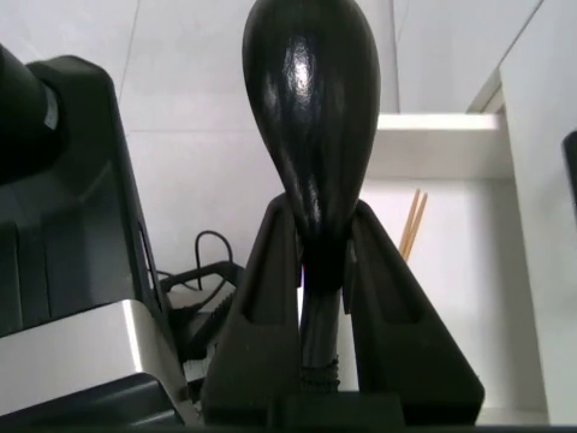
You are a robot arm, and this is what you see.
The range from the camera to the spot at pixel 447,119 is 16.9 in.
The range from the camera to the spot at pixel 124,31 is 48.9 in.
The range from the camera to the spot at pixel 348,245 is 4.0 in.
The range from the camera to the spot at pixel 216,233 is 38.2 in.
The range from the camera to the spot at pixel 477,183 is 19.4 in.
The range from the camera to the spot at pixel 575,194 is 9.7 in.
